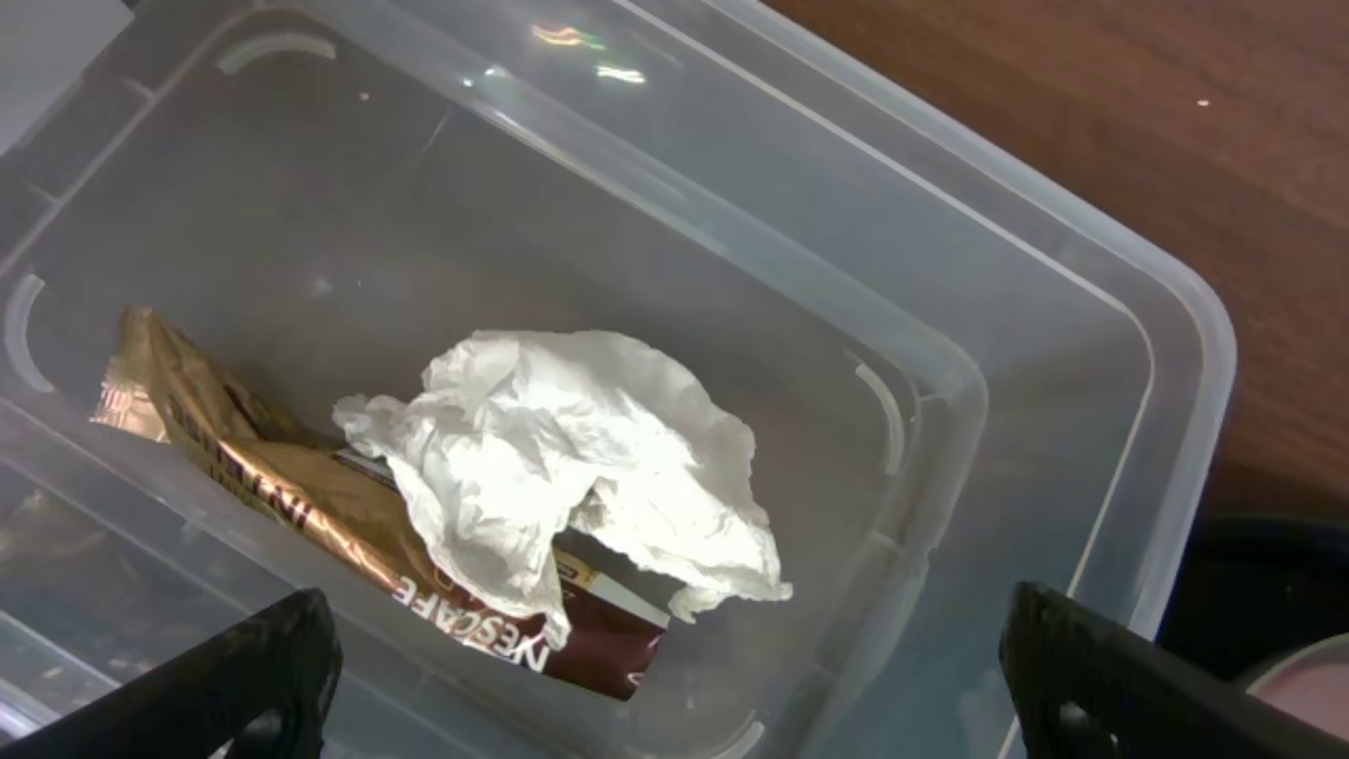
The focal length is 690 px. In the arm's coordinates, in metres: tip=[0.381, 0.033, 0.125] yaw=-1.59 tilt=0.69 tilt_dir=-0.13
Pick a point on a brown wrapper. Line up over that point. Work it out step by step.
Brown wrapper: pixel (176, 399)
Going straight down, the gripper lands at: (638, 579)
Offset right in the image ~ -0.129 m
Offset up in the image ~ 0.047 m
Image right, in the arm's axes = (cos(yaw), sin(yaw)) = (cos(-1.59), sin(-1.59)) = (-0.019, -1.000)
Image up, in the arm's axes = (-sin(yaw), cos(yaw)) = (1.000, -0.019)
Move = offset right * image right + offset up * image up = -0.129 * (-0.019, -1.000) + 0.047 * (1.000, -0.019) = (0.049, 0.128) m
Goal = tip + move = (0.381, 0.033) + (0.049, 0.128) = (0.430, 0.161) m
Length of the move = sqrt(0.049**2 + 0.128**2) = 0.137 m
Lined up before the move (within 0.02 m)? 0.137 >= 0.02, so no
